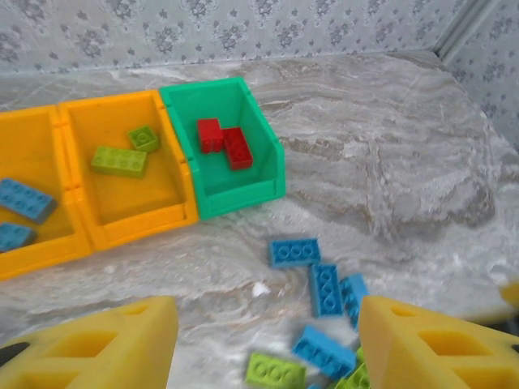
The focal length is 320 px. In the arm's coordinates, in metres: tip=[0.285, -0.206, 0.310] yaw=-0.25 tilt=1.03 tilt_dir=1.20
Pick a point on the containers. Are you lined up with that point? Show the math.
Containers: pixel (243, 194)
Spot straight below the gripper: (213, 374)
Offset right in the image: about 0.017 m
Offset up in the image: about 0.198 m
Image right, in the arm's axes = (cos(yaw), sin(yaw)) = (cos(-0.25), sin(-0.25)) = (0.969, -0.247)
Image up, in the arm's axes = (-sin(yaw), cos(yaw)) = (0.247, 0.969)
Move = offset right * image right + offset up * image up = 0.017 * (0.969, -0.247) + 0.198 * (0.247, 0.969) = (0.065, 0.188) m
Goal = tip + move = (0.285, -0.206) + (0.065, 0.188) = (0.350, -0.018) m
Length of the move = sqrt(0.065^2 + 0.188^2) = 0.199 m
Lined up (within 0.02 m)? 0.199 >= 0.02, so no
